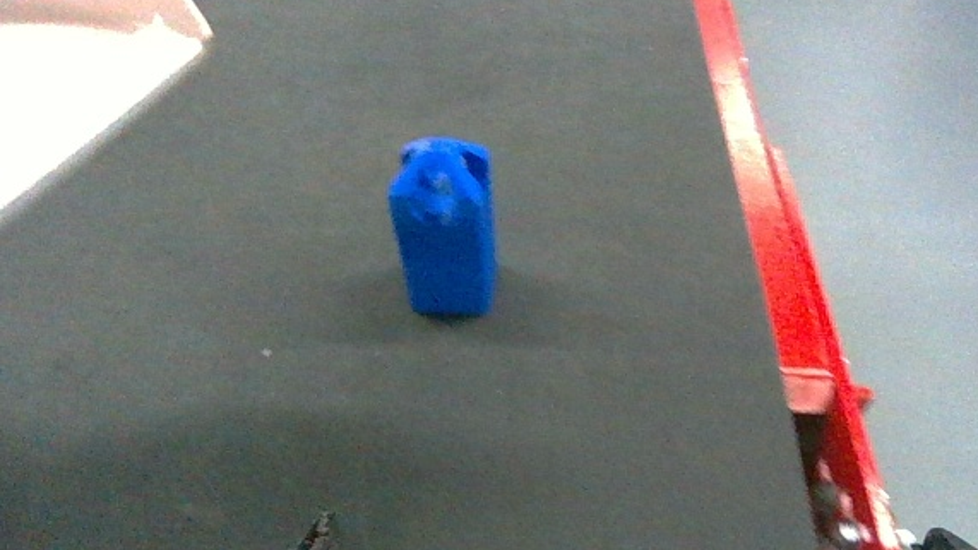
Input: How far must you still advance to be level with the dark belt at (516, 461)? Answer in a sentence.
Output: The forward offset of the dark belt at (516, 461) from the gripper's fingertips along the gripper's pointing direction is 20 cm.
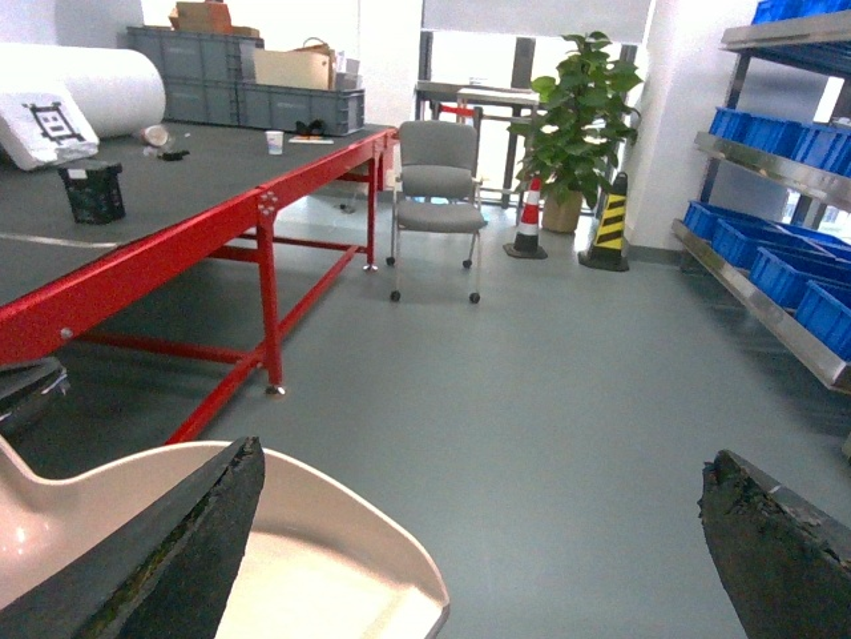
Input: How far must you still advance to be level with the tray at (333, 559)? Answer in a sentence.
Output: The forward offset of the tray at (333, 559) from the gripper's fingertips along the gripper's pointing direction is 11 cm.
